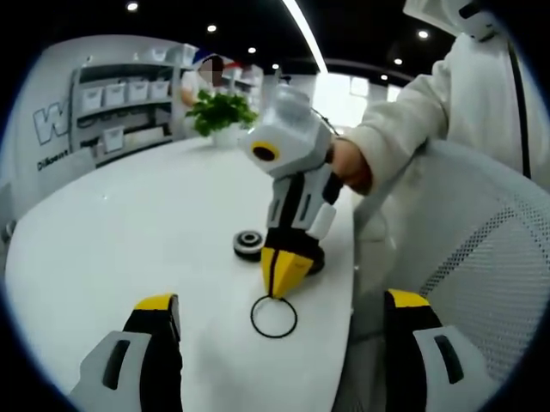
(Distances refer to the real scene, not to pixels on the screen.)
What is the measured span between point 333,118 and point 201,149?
432.0cm

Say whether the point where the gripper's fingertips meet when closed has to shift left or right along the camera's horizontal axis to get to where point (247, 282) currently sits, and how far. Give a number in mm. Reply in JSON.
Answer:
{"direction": "left", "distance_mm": 38}

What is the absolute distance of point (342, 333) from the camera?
0.437 ft

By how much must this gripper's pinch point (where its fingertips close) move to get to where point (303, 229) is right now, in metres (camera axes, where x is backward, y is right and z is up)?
(-0.042, 0.018, 0.043)

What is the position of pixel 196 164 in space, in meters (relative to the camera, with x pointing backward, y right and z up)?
(-0.573, -0.286, 0.162)

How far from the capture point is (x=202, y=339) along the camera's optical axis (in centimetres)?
11.9

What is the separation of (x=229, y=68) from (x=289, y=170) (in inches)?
148.00

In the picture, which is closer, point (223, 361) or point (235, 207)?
point (223, 361)

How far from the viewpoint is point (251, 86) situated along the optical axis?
3.482 meters

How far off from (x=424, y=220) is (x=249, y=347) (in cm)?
23.4

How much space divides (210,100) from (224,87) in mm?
2872

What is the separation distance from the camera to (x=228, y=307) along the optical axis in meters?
0.153

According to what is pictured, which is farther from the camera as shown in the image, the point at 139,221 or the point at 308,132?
the point at 139,221

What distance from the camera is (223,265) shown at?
0.201 meters

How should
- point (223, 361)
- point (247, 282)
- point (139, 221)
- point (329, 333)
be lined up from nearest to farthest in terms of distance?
point (223, 361) → point (329, 333) → point (247, 282) → point (139, 221)

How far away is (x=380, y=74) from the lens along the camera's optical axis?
10.651 feet

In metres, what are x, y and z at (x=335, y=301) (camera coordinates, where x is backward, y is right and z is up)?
(-0.166, 0.058, -0.093)

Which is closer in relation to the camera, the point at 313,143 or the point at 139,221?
the point at 313,143

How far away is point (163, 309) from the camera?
73mm

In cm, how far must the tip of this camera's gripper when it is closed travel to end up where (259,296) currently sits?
6.4

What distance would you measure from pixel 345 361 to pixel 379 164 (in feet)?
0.744

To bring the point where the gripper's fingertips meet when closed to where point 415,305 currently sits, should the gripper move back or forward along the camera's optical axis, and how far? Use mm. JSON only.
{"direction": "back", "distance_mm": 47}

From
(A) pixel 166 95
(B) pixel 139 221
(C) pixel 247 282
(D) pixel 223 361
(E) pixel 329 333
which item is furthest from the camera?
(A) pixel 166 95

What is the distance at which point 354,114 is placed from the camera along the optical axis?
3.962 meters

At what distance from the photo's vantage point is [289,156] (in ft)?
0.530

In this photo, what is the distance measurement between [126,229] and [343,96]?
5.096m

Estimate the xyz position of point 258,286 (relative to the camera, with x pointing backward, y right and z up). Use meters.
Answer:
(-0.181, -0.022, -0.079)
